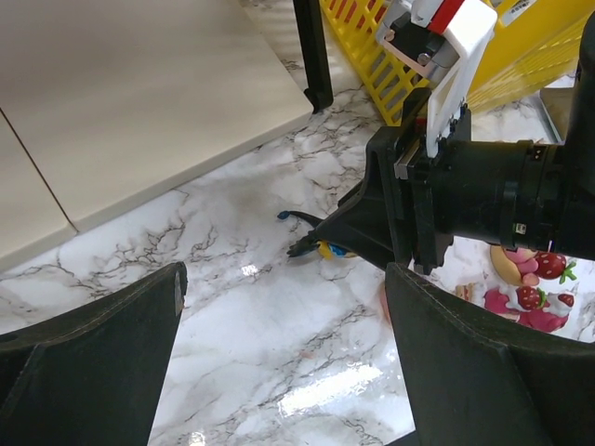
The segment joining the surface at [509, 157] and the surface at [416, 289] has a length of 0.11 m.
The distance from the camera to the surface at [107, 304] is 0.10 m.
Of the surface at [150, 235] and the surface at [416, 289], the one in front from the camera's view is the surface at [416, 289].
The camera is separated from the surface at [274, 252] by 0.33 m.
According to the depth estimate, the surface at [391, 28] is 0.17 m from the camera.
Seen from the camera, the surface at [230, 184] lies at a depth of 0.33 m.
